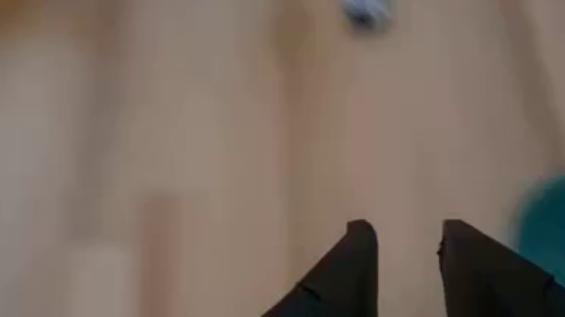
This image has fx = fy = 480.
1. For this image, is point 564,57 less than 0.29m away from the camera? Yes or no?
Yes
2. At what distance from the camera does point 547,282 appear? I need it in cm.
~6.8cm
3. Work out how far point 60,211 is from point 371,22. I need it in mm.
~213mm
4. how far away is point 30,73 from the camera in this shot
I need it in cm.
~35.9cm
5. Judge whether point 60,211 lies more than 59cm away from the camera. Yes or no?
No
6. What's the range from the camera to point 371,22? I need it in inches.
~10.3in
